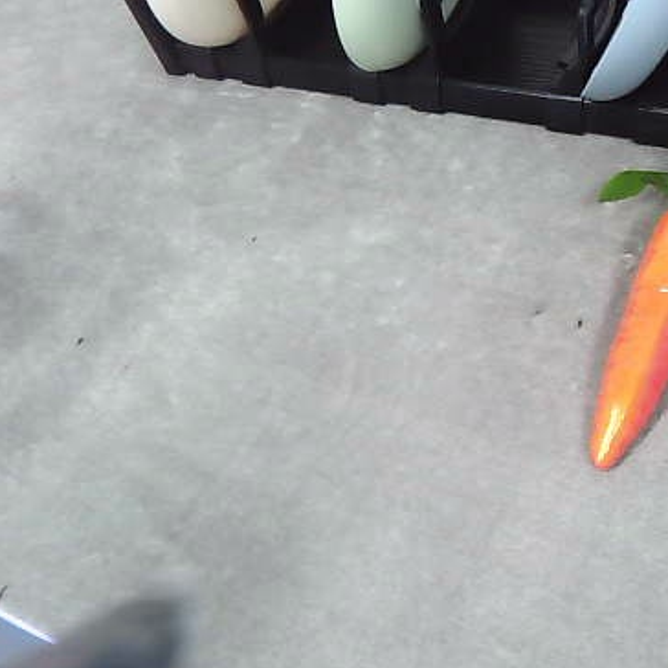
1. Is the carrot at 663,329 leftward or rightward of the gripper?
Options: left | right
right
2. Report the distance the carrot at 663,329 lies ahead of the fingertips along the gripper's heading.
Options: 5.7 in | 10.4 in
10.4 in
